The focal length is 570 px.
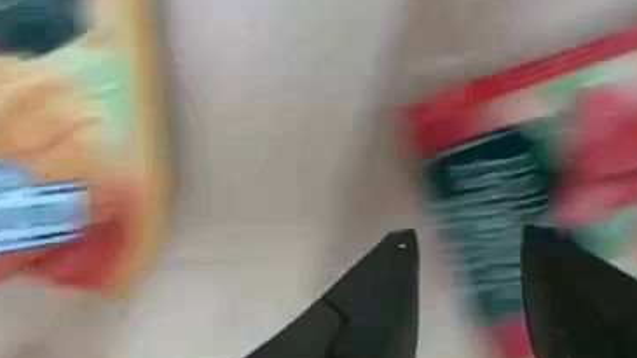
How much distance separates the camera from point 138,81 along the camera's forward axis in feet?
0.36

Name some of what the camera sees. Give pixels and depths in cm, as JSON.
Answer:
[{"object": "red sachet", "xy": [608, 165], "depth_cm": 10.5}]

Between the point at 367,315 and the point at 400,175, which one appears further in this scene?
the point at 400,175

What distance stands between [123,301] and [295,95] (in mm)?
57

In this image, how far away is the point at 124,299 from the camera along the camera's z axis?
12.7 centimetres

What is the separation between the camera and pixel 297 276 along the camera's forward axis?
0.12 m

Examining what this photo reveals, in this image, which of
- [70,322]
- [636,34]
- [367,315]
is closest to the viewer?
[367,315]

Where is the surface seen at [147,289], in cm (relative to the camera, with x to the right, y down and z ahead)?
(-3.5, 2.3, 12.6)

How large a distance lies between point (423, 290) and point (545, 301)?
4.0 cm

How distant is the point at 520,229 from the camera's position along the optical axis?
11.1 centimetres

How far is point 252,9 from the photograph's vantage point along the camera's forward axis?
0.11 meters

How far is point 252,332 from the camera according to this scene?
0.13 meters

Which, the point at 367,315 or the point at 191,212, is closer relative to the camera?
the point at 367,315

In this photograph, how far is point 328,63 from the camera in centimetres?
11.0

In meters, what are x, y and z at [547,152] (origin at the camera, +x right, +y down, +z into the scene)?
(0.045, -0.005, 0.106)

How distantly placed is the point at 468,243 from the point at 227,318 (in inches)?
2.12

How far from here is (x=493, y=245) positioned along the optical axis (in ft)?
0.37

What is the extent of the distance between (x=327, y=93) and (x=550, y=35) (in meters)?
0.05
